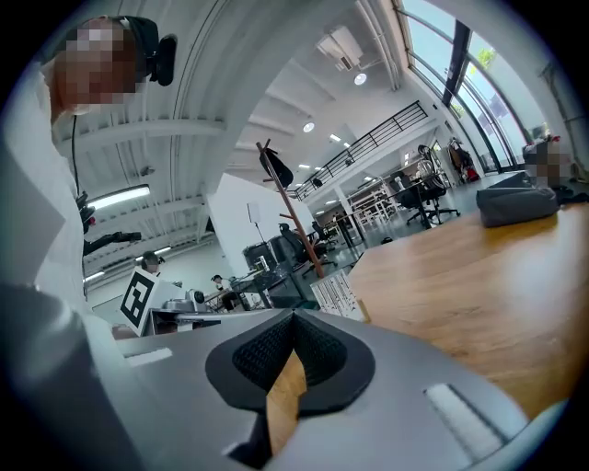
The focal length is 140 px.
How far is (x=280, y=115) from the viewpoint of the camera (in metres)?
4.195

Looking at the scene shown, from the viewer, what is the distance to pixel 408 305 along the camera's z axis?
0.259 metres

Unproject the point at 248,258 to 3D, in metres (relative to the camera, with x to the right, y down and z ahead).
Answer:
(-0.968, 0.396, 2.818)

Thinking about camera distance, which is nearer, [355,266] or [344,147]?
[355,266]

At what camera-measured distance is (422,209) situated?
4.251ft

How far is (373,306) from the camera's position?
1.095ft

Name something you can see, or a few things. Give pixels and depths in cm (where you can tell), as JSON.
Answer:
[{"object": "bag", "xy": [514, 204]}, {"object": "coat rack", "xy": [294, 218], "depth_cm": 82.7}, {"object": "card stand", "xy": [337, 293], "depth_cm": 31.8}]

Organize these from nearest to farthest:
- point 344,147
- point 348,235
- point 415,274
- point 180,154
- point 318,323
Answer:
point 318,323 < point 415,274 < point 180,154 < point 348,235 < point 344,147

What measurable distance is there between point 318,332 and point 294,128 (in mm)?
6582

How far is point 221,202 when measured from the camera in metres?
2.802

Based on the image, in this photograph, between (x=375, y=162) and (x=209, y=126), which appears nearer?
(x=209, y=126)

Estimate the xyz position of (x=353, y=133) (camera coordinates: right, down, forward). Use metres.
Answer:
(2.651, -4.771, 5.139)

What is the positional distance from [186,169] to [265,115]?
3.980m

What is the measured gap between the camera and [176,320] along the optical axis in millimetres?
98

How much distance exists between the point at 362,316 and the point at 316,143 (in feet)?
22.493

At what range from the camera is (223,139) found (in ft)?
5.138

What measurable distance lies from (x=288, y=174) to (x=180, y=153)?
1.965 m

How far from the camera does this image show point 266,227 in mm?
3653
